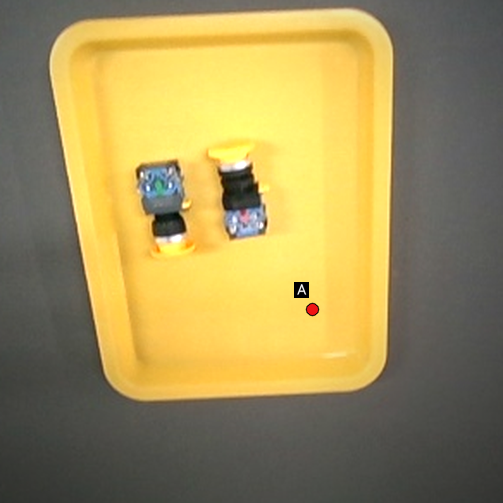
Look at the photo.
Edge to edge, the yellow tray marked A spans 0.26 m.
